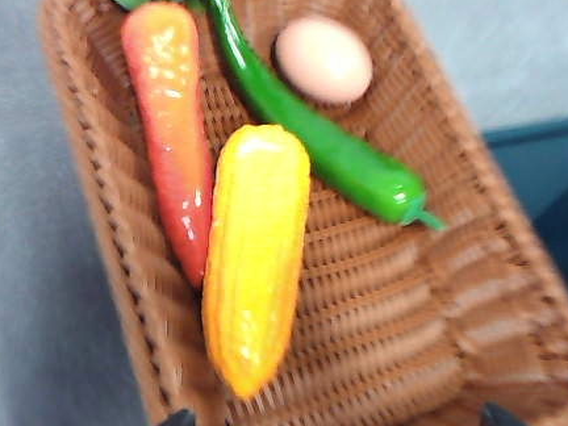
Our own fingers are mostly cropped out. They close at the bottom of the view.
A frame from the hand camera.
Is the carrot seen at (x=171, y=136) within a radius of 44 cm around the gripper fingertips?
Yes.

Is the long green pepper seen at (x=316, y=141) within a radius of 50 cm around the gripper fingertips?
Yes.

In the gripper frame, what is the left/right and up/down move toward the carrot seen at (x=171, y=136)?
8.3 cm left, 3.5 cm up.

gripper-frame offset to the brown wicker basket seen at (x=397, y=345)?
3.0 cm right, 7.6 cm down, 18.5 cm forward.

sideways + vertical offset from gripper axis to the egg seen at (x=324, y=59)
1.0 cm left, 6.9 cm up.

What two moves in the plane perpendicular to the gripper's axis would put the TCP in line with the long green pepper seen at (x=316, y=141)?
1.4 cm left, 2.7 cm up.

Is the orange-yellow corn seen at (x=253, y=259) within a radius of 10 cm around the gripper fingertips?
No.

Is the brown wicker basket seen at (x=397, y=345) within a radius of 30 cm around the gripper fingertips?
Yes.

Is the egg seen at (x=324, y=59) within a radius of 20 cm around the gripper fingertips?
No.

